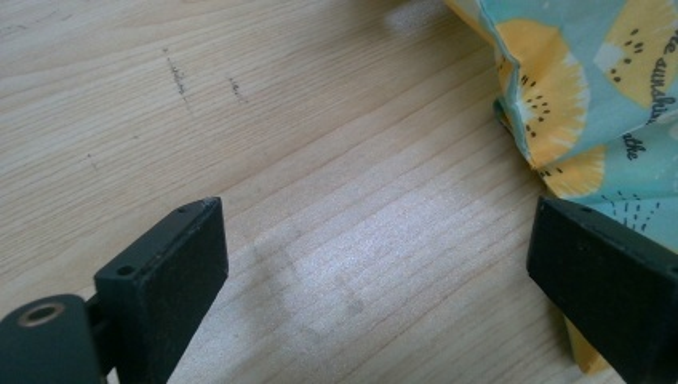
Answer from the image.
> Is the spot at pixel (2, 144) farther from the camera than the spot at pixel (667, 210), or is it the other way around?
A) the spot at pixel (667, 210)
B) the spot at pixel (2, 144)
B
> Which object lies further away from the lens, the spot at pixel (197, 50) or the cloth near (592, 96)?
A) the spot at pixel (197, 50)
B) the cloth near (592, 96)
A
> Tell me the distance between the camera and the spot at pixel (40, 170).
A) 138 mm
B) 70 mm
A
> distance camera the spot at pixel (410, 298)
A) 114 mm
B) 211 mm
A
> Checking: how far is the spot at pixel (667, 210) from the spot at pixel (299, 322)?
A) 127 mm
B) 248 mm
A
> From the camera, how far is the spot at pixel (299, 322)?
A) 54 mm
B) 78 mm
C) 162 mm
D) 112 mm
D
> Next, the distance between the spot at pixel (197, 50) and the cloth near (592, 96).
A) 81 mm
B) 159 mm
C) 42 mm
B
